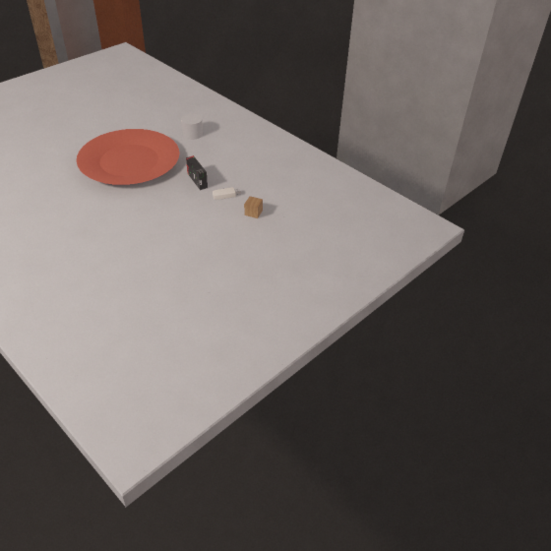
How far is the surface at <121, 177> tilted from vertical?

77°

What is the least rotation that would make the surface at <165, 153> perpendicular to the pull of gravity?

16°

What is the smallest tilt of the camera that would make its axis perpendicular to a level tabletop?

46°

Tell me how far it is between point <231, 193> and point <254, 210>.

70 mm

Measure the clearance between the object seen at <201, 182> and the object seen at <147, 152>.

24 mm

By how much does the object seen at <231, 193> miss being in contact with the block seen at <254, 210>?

37 mm

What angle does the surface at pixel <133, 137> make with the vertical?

75°

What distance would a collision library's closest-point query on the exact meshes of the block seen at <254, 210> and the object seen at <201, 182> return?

94 mm

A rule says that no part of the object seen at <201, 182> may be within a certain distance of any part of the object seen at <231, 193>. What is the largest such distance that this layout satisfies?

23 mm

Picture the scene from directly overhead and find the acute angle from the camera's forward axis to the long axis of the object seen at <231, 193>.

72°

